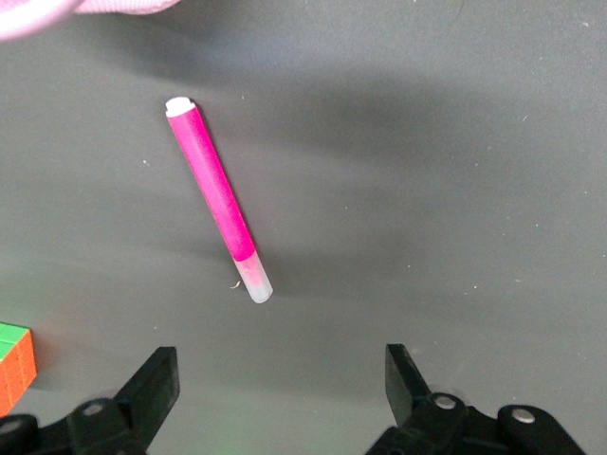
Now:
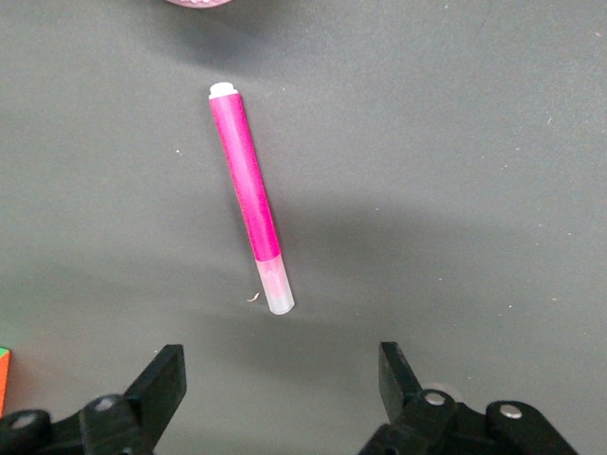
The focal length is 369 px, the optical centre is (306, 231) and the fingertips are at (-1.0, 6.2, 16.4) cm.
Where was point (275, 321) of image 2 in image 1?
[258, 306]
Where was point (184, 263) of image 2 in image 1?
[167, 258]
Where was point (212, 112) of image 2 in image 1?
[172, 129]
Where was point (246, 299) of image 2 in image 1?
[229, 286]
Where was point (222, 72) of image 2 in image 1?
[177, 82]
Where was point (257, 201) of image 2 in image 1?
[227, 210]
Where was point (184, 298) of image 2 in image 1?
[173, 287]
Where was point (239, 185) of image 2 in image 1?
[207, 196]
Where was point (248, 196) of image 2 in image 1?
[218, 206]
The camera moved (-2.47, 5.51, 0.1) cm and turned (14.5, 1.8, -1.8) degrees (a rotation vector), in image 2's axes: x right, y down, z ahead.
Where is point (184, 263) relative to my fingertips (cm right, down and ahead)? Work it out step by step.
Same point in image 1: (167, 258)
Lens distortion: small
Corrected for the turn = (167, 258) rotated by (-14.5, -1.8, 1.8) degrees = (144, 352)
Parallax in y = 352 - 263 = 89 px
Pixels from centre = 352 - 231 = 121 px
Depth = (focal length · move down - pixels from centre · move ahead) / parallax = (369 · 5.51 - 121 · 0.1) / 89 = (2033.19 - 12.1) / 89 = 2021.09 / 89 = 22.7 cm
Right of the camera = (x - centre x) · depth / focal length = (184 - 306) · 22.7 / 369 = -7.5 cm
Down from the camera = (y - centre y) · depth / focal length = (263 - 231) · 22.7 / 369 = 2.0 cm
Offset = (right, down, depth) - fingertips = (-7.5, 2.0, 22.7) - (-1.0, 6.2, 16.4) = (-6.5, -4.2, 6.3) cm
Between the fingers? no
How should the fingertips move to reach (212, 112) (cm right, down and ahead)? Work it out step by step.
Same point in image 1: (172, 129)
Lens distortion: small
Corrected for the turn = (172, 129) rotated by (-14.5, -1.8, 1.8) degrees = (166, 220)
Parallax in y = 220 - 112 = 108 px
Pixels from centre = 220 - 231 = -11 px
Depth = (focal length · move down - pixels from centre · move ahead) / parallax = (369 · 5.51 - (-11) · 0.1) / 108 = (2033.19 - (-1.1)) / 108 = 2034.29 / 108 = 18.8 cm
Right of the camera = (x - centre x) · depth / focal length = (212 - 306) · 18.8 / 369 = -4.8 cm
Down from the camera = (y - centre y) · depth / focal length = (112 - 231) · 18.8 / 369 = -6.1 cm
Offset = (right, down, depth) - fingertips = (-4.8, -6.1, 18.8) - (-1.0, 6.2, 16.4) = (-3.8, -12.3, 2.4) cm
Between the fingers? no
